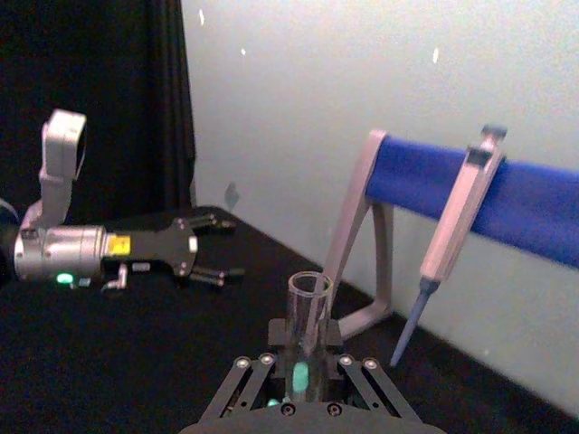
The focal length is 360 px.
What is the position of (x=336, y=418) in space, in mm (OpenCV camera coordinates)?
(14, 55, 97)

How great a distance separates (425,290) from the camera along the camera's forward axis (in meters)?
0.317

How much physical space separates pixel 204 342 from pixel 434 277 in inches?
11.57

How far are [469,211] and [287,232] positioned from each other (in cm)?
47.4

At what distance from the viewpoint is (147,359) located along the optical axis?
0.415 m

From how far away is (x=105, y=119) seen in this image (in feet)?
2.883

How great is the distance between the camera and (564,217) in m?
0.263

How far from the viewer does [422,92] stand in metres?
0.457

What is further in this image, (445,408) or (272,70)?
(272,70)

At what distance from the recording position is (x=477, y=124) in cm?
41.1

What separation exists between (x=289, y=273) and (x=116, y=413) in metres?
0.350

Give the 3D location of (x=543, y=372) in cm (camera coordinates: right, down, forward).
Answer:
(29.2, 17.8, 40.4)

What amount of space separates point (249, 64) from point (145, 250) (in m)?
0.497

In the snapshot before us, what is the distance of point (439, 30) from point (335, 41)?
17.2 centimetres

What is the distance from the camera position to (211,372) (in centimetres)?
40.5

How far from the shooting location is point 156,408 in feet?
1.164

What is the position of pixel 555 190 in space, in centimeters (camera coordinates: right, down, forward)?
(20.4, -2.1, 26.8)

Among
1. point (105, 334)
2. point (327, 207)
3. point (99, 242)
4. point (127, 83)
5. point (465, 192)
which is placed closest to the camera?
point (465, 192)

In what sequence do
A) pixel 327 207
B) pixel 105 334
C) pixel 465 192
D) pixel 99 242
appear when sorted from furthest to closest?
pixel 327 207
pixel 105 334
pixel 99 242
pixel 465 192

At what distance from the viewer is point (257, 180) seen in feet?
2.588

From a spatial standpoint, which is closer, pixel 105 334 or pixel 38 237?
pixel 38 237

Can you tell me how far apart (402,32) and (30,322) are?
61.4 cm

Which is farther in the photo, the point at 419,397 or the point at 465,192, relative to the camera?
the point at 419,397
